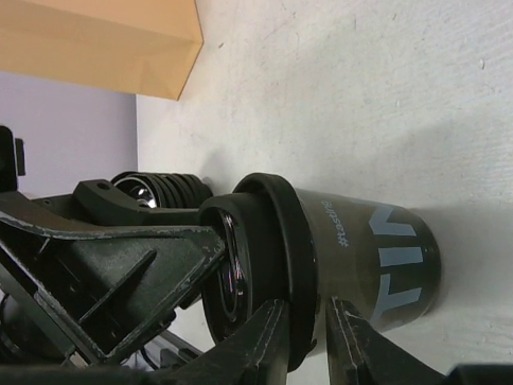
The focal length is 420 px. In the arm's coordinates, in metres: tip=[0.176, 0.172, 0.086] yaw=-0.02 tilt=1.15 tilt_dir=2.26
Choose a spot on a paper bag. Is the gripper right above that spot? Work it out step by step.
Paper bag: at (127, 36)
Spot straight below the gripper: (312, 284)
Error right in the picture ≈ -0.385 m
Error up in the picture ≈ 0.203 m
Picture right, in the arm's axes = (cos(yaw), sin(yaw)) = (cos(-0.02), sin(-0.02)) = (1.000, -0.020)
Picture up, in the arm's axes = (-sin(yaw), cos(yaw)) = (0.020, 1.000)
Move = error right * picture right + error up * picture up = -0.385 * (1.000, -0.020) + 0.203 * (0.020, 1.000) = (-0.381, 0.211) m
Target = tip + move = (0.176, 0.172) + (-0.381, 0.211) = (-0.205, 0.383) m
Length of the move = sqrt((-0.381)^2 + 0.211^2) = 0.436 m
Lined up (within 0.02 m)? 0.436 >= 0.02, so no
